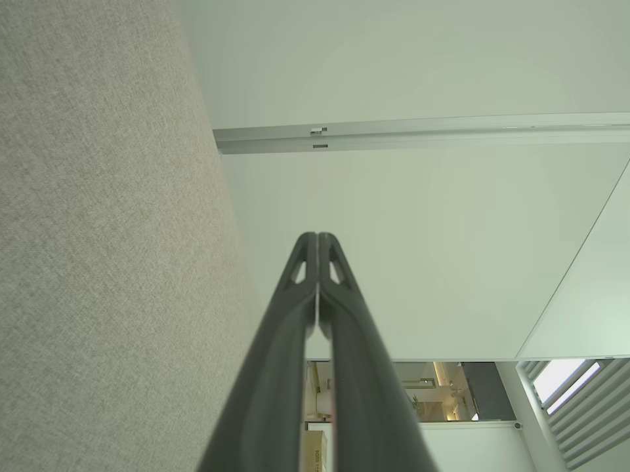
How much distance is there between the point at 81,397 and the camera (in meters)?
0.179

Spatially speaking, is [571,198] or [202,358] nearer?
[202,358]

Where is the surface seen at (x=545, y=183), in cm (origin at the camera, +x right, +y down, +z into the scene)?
(54.5, -12.5, 75.2)

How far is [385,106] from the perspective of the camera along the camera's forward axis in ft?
2.191

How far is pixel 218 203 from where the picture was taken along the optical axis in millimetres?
385

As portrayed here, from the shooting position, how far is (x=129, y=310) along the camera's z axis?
21.8cm

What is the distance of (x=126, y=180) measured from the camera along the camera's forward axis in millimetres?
212

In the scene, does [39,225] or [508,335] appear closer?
[39,225]

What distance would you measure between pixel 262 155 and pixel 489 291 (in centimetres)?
81.9

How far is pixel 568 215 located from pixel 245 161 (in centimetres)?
83.0

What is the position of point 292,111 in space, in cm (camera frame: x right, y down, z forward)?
(-4.9, -27.4, 68.6)

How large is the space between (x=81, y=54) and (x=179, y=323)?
0.218m

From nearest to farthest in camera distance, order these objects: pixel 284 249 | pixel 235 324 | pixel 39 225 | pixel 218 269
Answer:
pixel 39 225 → pixel 218 269 → pixel 235 324 → pixel 284 249

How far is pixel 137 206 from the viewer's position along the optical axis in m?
0.226

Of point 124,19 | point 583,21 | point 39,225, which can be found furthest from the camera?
point 583,21

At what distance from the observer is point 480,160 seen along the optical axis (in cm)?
72.3

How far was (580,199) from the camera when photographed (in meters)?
0.776

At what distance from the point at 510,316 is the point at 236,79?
1.094m

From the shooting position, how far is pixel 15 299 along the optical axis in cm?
13.9

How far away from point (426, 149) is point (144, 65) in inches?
24.54

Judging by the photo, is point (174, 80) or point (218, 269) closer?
point (174, 80)

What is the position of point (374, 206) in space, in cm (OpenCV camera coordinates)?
(15.8, -7.8, 84.8)
